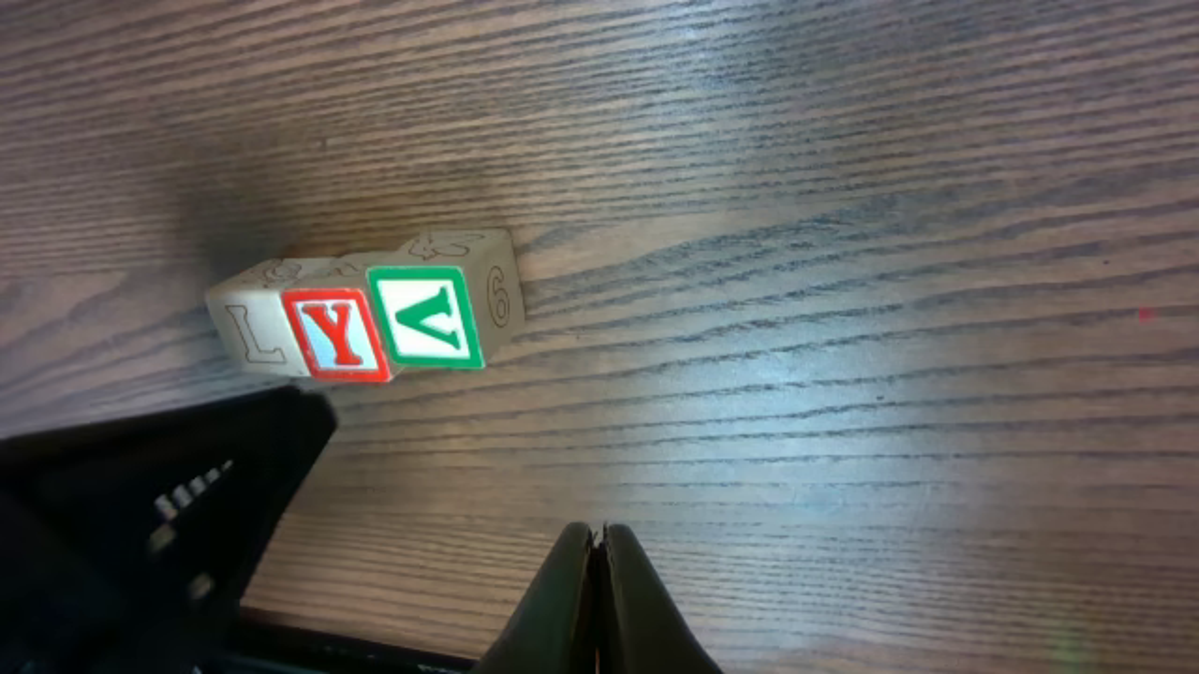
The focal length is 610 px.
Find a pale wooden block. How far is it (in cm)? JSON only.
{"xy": [446, 298], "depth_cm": 15.7}
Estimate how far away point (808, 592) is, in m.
0.207
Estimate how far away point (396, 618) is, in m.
0.292
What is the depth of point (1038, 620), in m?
0.185
